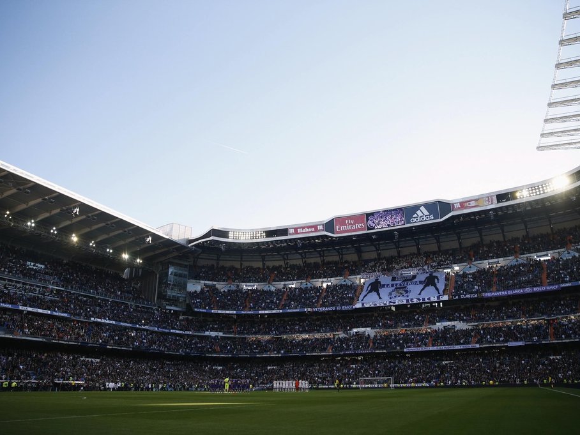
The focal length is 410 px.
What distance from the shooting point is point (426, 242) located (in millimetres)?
65112

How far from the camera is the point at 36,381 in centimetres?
3888

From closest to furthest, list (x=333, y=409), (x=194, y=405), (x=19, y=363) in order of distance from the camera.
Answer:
(x=333, y=409) < (x=194, y=405) < (x=19, y=363)

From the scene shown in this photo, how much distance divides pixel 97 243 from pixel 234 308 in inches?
869

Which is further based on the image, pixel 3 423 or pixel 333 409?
pixel 333 409

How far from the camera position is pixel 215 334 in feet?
206

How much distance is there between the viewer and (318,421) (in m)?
11.6

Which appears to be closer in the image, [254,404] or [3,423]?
[3,423]

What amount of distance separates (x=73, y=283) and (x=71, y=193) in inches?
577

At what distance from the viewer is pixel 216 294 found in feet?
220

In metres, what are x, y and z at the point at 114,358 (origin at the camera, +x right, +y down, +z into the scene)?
(-22.34, 17.92, 52.80)

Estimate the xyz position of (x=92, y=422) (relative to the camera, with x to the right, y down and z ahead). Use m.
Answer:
(-5.20, 5.41, 10.94)

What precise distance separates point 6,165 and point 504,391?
152 feet

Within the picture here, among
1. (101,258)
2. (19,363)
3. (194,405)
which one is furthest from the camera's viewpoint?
(101,258)

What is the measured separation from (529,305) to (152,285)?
53227 mm

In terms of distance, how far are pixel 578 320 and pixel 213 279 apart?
167 ft

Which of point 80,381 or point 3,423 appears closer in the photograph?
point 3,423

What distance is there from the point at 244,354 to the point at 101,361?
1930cm

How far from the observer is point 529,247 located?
181ft

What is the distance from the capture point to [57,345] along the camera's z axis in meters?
46.9

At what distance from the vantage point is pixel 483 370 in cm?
4602

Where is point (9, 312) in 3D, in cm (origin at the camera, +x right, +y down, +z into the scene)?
(-2969, 1001, 4394)

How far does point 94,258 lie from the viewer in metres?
60.1
